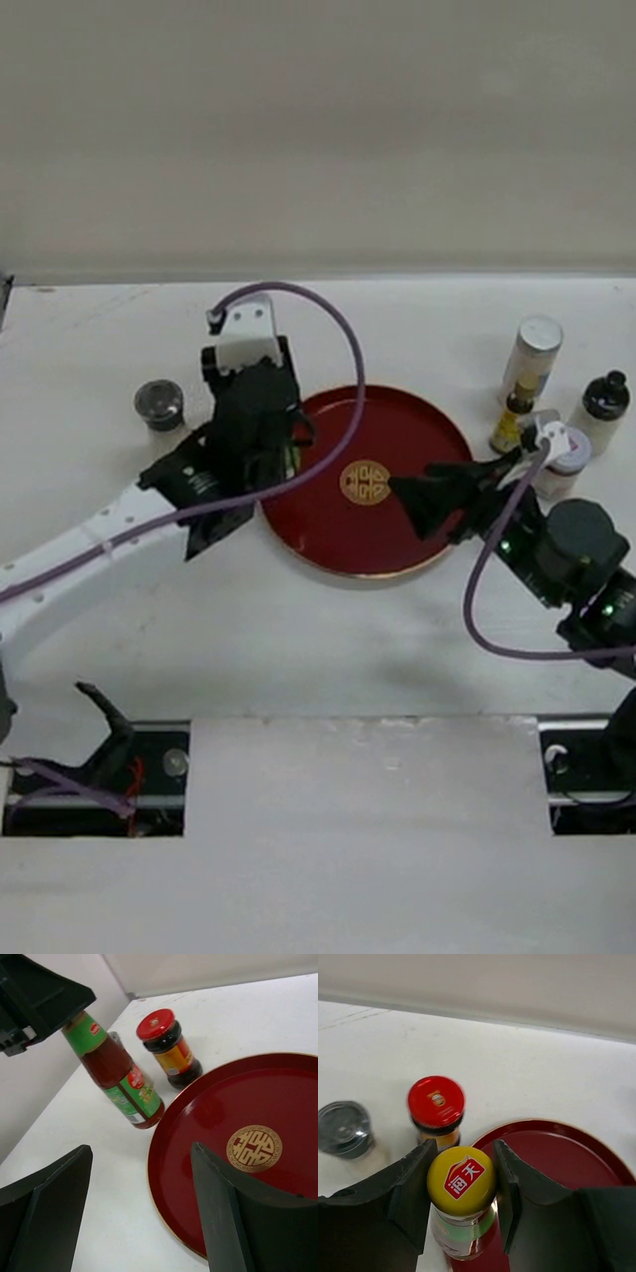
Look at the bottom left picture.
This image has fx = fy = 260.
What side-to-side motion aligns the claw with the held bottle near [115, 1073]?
Left: 1.2 in.
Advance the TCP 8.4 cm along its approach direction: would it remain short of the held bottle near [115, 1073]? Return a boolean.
True
